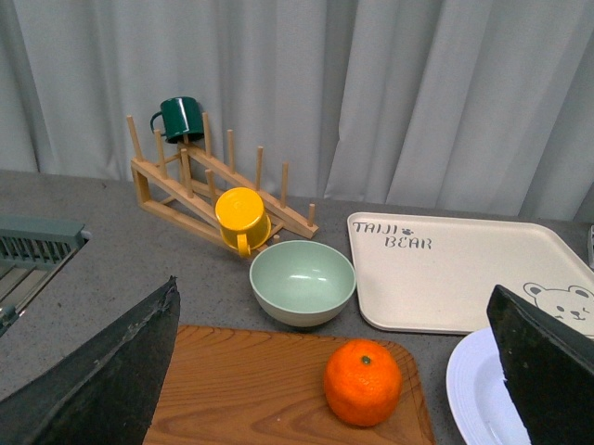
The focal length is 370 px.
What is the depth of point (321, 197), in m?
0.76
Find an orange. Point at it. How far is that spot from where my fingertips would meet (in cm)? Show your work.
Where the fingertips would meet: pixel (333, 295), depth ≈ 10.2 cm
Orange: pixel (362, 375), depth ≈ 33.2 cm
Forward = object depth − fingertip depth = 33.2 − 10.2 = 23.0 cm
Right of the fingertips ≈ 4.9 cm
Down from the fingertips ≈ 11.4 cm
Total distance = √(forward² + right² + down²) = √(23.0² + 4.9² + 11.4²) = 26.1 cm
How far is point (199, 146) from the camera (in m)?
0.70
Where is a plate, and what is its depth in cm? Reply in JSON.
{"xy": [487, 419], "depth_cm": 36.8}
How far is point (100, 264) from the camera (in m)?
0.55
